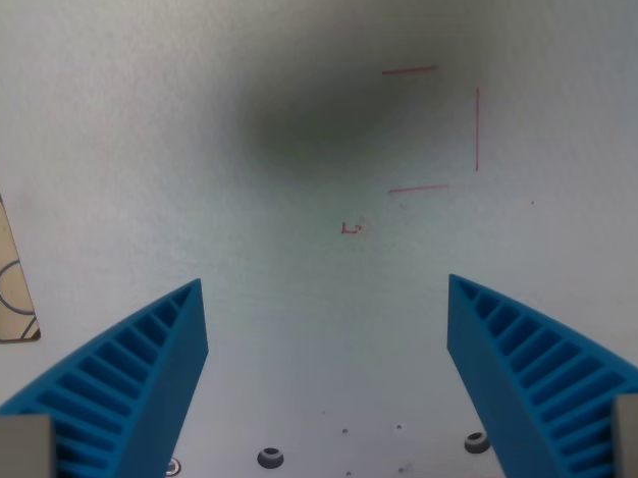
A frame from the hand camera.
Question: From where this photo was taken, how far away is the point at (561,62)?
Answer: around 31.7 centimeters

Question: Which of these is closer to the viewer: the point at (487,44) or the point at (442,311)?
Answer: the point at (487,44)

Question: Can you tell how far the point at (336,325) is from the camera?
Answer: around 38.3 centimeters

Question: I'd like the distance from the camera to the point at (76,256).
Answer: around 36.0 centimeters

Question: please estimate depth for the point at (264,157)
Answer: around 33.6 centimeters

